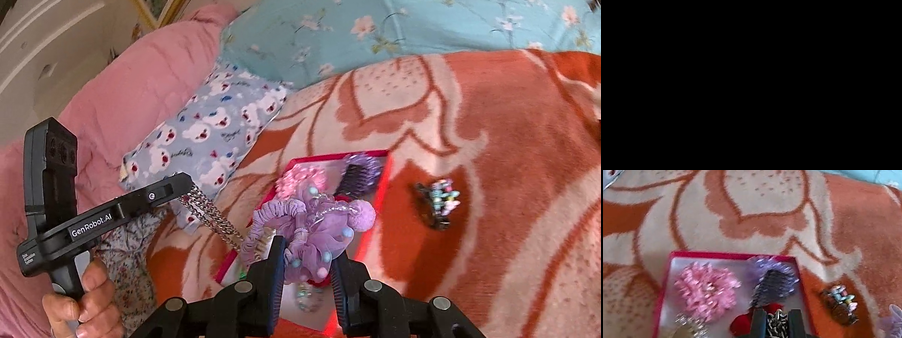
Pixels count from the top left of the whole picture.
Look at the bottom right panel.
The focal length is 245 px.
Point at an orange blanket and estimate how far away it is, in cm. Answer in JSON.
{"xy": [866, 215], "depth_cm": 58.1}
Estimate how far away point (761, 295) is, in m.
0.350
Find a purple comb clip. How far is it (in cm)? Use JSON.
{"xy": [773, 282], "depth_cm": 35.9}
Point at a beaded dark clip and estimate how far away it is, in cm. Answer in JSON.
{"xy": [841, 305], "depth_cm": 38.7}
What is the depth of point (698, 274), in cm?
33.4
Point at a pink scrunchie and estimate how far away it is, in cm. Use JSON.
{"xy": [706, 289], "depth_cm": 32.7}
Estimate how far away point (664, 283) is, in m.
0.335
